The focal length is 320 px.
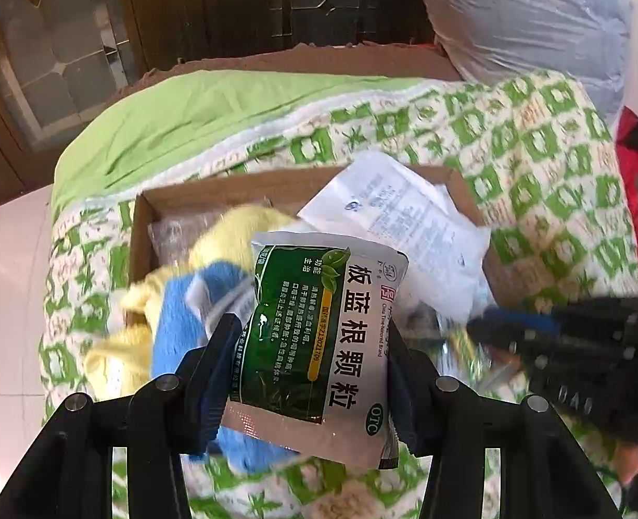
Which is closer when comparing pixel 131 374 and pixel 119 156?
pixel 131 374

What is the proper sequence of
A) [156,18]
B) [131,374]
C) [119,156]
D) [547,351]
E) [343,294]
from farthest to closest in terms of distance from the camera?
[156,18]
[119,156]
[131,374]
[547,351]
[343,294]

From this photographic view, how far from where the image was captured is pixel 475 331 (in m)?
0.181

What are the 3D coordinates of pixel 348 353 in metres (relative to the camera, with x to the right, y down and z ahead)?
(0.009, 0.029, 0.096)

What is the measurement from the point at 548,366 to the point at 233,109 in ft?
1.103

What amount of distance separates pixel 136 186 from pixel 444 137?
323mm

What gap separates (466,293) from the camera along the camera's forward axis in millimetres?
212

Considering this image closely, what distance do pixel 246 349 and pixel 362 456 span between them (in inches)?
1.96

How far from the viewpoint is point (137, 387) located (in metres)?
0.166

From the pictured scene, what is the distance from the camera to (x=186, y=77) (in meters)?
0.287

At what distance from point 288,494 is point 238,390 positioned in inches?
6.10

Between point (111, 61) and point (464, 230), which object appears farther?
point (111, 61)

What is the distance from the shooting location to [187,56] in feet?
2.430

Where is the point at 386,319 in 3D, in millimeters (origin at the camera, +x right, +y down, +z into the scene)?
(22, 19, 102)

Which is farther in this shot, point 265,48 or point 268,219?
point 265,48

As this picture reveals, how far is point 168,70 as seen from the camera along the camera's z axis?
755mm

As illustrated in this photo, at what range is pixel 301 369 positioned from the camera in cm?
9.4

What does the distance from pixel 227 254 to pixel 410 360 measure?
14.9 centimetres

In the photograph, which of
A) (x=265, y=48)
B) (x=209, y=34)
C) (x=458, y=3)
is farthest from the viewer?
(x=265, y=48)

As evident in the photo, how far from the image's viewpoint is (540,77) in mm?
260

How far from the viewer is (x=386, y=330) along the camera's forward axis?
0.100 m

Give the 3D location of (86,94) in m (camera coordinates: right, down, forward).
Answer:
(-0.723, -0.509, 0.704)

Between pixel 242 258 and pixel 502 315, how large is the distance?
175mm
